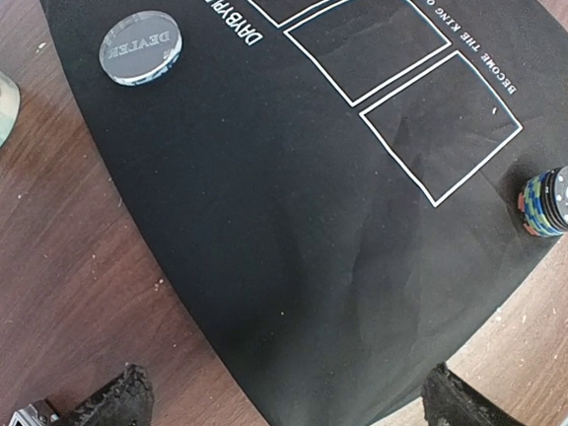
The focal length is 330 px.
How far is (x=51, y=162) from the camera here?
20.0 centimetres

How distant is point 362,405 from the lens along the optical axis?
158 millimetres

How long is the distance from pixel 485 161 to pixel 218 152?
0.540 feet

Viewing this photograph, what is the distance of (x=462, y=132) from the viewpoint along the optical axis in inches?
7.24

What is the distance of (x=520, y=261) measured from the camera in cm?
16.9

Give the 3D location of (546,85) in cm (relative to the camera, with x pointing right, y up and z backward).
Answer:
(20.0, 9.9, -18.6)

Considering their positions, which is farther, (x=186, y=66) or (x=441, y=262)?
(x=186, y=66)

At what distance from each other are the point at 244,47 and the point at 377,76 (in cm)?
8.8

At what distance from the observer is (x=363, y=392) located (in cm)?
16.0

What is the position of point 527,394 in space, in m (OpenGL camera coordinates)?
(0.165, -0.122, -0.159)

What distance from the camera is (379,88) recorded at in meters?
0.191

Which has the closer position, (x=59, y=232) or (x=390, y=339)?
(x=390, y=339)

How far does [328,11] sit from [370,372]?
0.758 feet

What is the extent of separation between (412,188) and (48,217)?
240mm

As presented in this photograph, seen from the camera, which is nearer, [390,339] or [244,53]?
[390,339]

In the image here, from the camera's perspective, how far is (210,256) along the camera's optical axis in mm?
179

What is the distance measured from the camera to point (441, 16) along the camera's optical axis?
19.7 centimetres

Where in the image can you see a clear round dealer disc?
[140,46]
